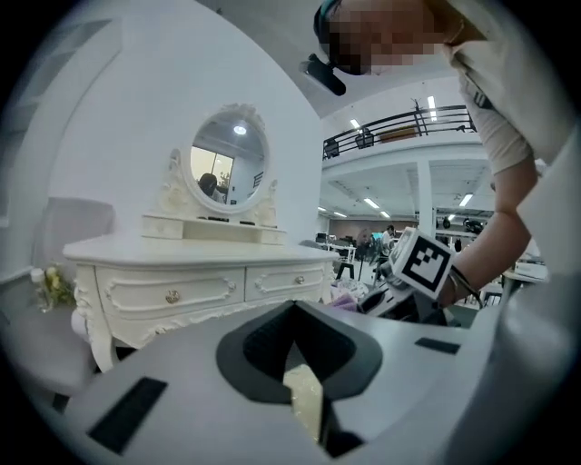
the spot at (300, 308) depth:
10 cm
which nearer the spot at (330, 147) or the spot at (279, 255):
the spot at (279, 255)
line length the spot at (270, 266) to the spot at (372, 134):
376 cm
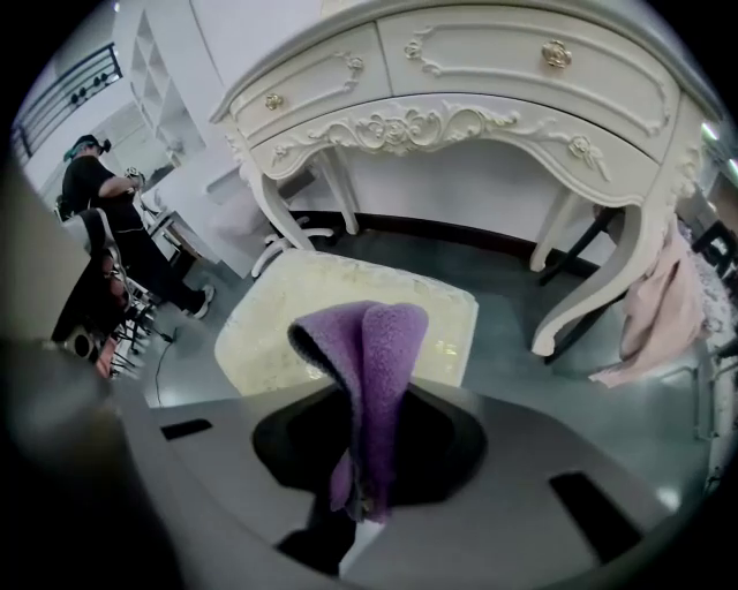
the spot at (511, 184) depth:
48 cm
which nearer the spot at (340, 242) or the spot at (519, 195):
the spot at (519, 195)
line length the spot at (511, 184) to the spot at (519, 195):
5 cm
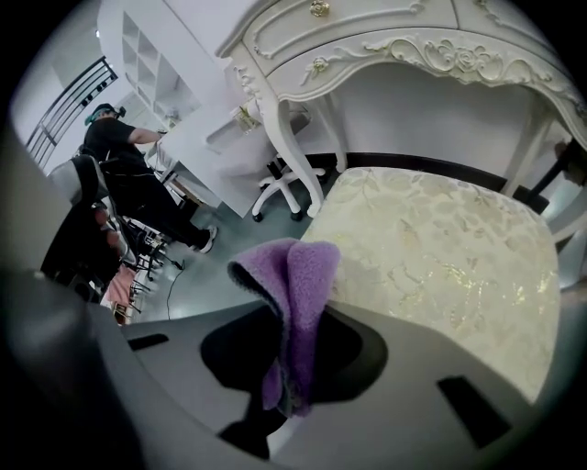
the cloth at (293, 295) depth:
9 cm
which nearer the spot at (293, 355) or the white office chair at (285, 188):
the spot at (293, 355)
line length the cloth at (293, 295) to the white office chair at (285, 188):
76 cm
